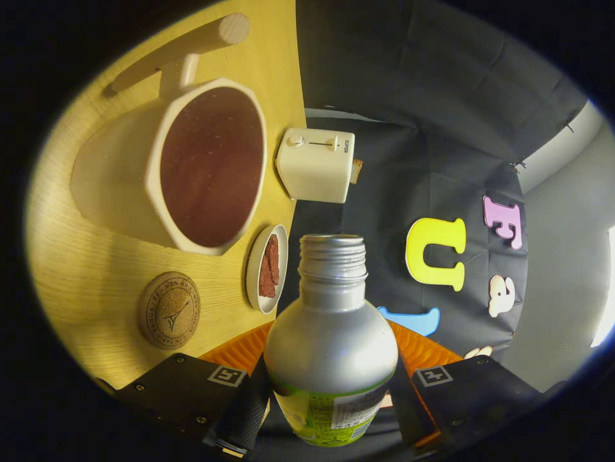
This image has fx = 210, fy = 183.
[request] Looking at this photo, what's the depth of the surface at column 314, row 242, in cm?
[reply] 8.6 cm
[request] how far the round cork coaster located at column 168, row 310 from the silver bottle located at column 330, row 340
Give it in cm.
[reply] 15.0 cm
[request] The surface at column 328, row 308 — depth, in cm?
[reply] 8.2 cm
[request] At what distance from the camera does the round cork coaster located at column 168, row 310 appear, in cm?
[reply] 14.1 cm
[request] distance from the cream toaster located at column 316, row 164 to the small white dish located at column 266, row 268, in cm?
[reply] 23.5 cm
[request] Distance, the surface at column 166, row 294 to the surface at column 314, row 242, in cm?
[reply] 14.7 cm
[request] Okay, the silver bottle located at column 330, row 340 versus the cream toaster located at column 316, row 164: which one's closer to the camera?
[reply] the silver bottle
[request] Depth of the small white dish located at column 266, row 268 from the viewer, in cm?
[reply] 35.4 cm
